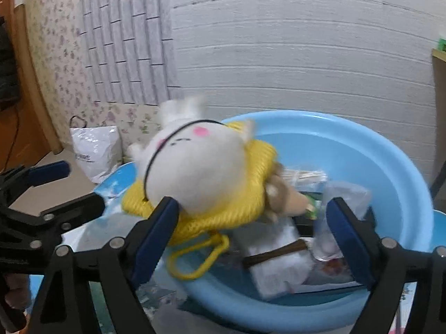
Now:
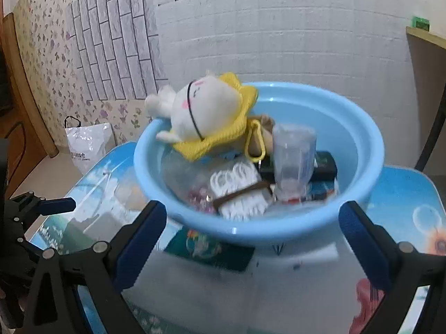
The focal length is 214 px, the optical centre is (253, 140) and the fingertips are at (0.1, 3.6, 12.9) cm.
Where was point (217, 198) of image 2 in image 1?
[246, 256]
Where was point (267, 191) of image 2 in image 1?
[305, 252]
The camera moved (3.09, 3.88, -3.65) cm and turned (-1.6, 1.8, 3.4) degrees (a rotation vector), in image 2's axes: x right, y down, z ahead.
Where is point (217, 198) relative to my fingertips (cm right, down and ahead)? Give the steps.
Same point in image 1: (246, 256)
Lens distortion: too large to triangulate
Estimated depth ≈ 20.8 cm
Right of the camera ≈ -3.6 cm
Down from the camera ≈ 5.8 cm
From the fingertips = (right, down, depth) − fingertips = (-3.6, 5.8, 20.8) − (0.1, 3.6, 12.9) = (-3.7, 2.2, 7.9) cm
Would the fingertips close on that exact spot? no
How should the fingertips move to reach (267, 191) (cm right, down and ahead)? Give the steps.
Same point in image 1: (305, 252)
Lens distortion: too large to triangulate
Estimated depth ≈ 19.7 cm
Right of the camera = (x − centre x) × depth ÷ focal length = (267 − 253) × 19.7 ÷ 214 = 1.3 cm
Down from the camera = (y − centre y) × depth ÷ focal length = (191 − 140) × 19.7 ÷ 214 = 4.7 cm
From the fingertips = (right, down, depth) − fingertips = (1.3, 4.7, 19.7) − (0.1, 3.6, 12.9) = (1.2, 1.1, 6.8) cm
Would the fingertips close on that exact spot? no
